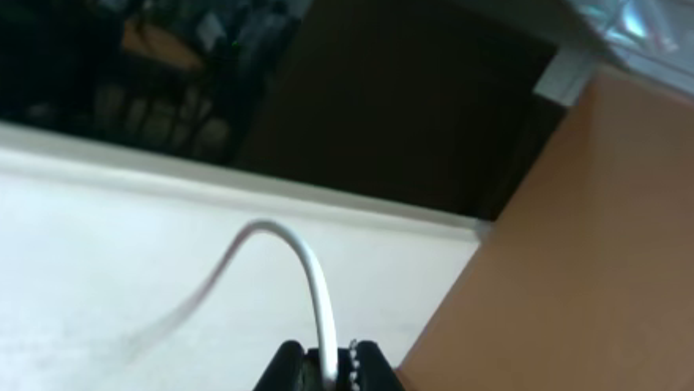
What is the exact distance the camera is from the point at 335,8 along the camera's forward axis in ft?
2.078

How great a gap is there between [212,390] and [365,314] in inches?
11.94

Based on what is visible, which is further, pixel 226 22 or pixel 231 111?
pixel 231 111

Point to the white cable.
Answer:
(322,290)

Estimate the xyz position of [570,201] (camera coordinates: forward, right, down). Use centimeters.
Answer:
(96.3, 41.3, 1.0)

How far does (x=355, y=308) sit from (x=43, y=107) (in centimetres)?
60.7

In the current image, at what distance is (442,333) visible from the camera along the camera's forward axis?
1112 mm

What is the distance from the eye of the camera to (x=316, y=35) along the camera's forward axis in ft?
2.094

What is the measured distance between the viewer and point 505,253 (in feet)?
3.400

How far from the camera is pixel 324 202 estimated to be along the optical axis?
0.734 meters

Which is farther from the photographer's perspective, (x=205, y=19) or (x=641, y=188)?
(x=641, y=188)

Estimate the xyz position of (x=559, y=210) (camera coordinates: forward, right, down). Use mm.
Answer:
(975, 397, 28)

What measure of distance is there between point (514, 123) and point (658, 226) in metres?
0.306

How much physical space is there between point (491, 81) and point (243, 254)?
525mm

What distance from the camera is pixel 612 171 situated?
0.917 metres

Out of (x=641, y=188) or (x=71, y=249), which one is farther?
(x=641, y=188)

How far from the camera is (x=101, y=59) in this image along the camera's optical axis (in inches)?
19.80

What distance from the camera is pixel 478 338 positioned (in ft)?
3.466
